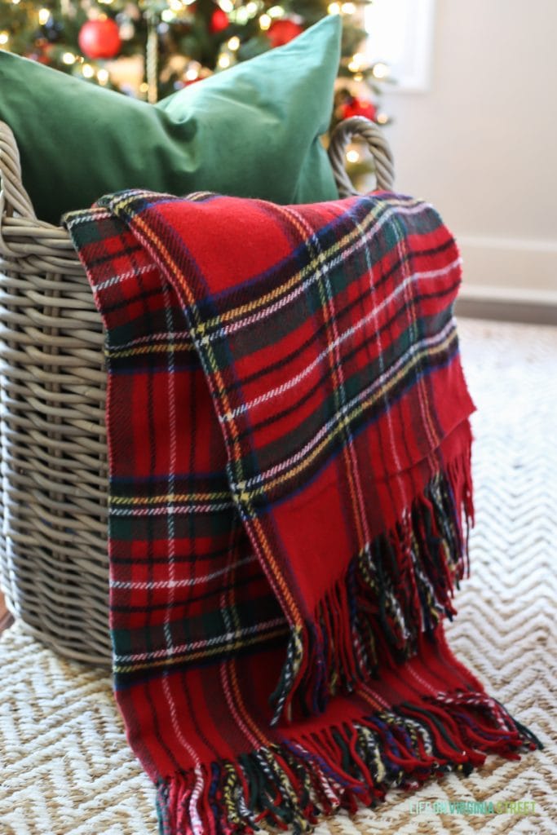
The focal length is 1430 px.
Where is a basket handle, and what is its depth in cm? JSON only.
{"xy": [374, 148], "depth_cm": 185.8}
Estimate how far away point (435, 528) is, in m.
1.702
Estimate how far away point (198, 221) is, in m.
1.495
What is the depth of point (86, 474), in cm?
157.4
